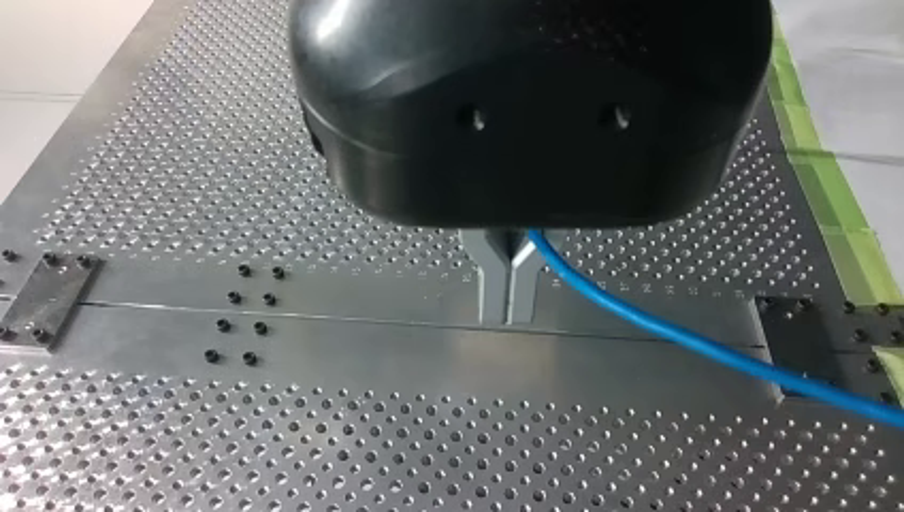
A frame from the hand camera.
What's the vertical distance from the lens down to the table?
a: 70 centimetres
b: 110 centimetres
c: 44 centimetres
c
